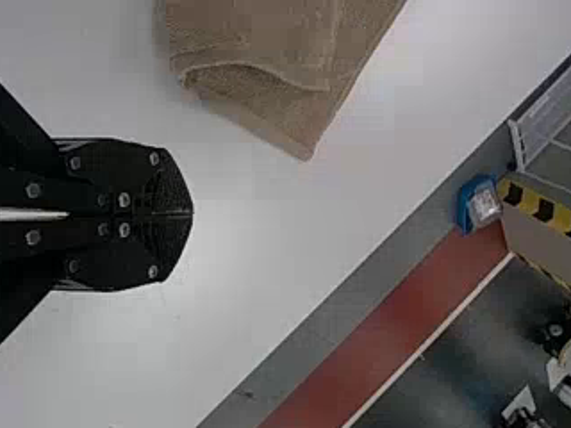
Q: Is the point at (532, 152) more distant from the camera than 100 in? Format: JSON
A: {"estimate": false}
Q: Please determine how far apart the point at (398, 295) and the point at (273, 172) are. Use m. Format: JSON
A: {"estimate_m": 2.082}
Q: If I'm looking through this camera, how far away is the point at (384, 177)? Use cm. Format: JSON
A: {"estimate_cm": 46.3}
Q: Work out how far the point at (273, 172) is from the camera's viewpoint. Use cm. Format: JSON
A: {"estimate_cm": 38.5}
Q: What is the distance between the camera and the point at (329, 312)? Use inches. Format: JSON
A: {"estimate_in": 80.1}
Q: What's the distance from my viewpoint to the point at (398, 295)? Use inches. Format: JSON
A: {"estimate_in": 89.6}
